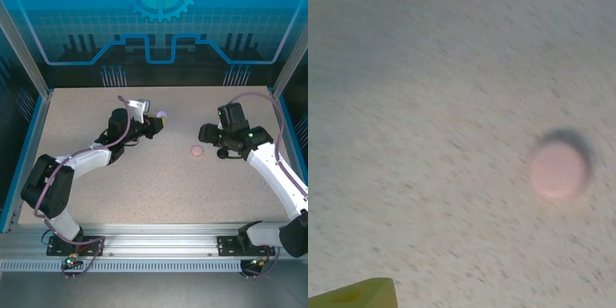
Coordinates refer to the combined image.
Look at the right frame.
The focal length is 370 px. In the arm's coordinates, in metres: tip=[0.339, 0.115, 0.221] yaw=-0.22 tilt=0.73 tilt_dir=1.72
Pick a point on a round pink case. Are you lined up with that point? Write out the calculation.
Round pink case: at (559, 169)
Spot straight below the gripper: (595, 256)
Error right in the picture ≈ -0.022 m
Error up in the picture ≈ 0.067 m
Picture right, in the arm's axes = (cos(yaw), sin(yaw)) = (cos(-0.22), sin(-0.22)) = (0.976, -0.218)
Picture up, in the arm's axes = (-sin(yaw), cos(yaw)) = (0.218, 0.976)
Move = error right · picture right + error up · picture up = -0.022 · (0.976, -0.218) + 0.067 · (0.218, 0.976) = (-0.007, 0.070) m
Goal = tip + move = (0.339, 0.115) + (-0.007, 0.070) = (0.332, 0.185) m
Length of the move = √((-0.007)² + 0.070²) = 0.070 m
Lined up (within 0.02 m)? 0.070 ≥ 0.02, so no
